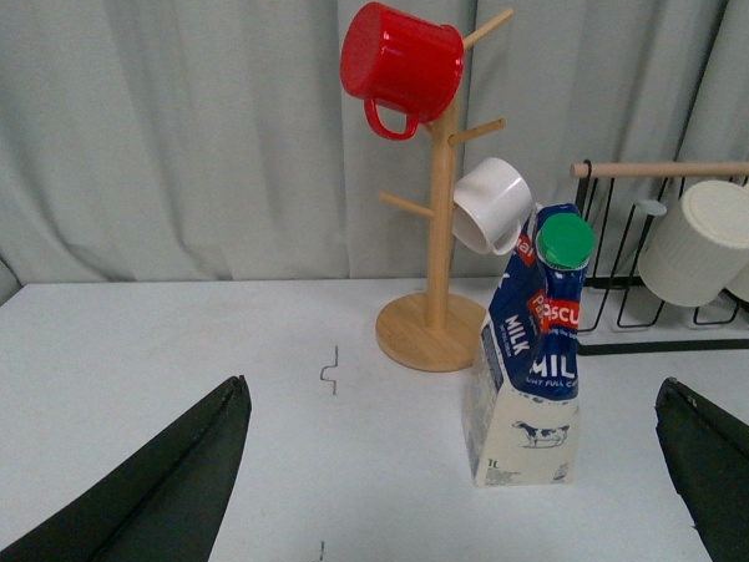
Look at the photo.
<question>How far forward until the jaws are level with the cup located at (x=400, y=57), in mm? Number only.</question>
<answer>283</answer>
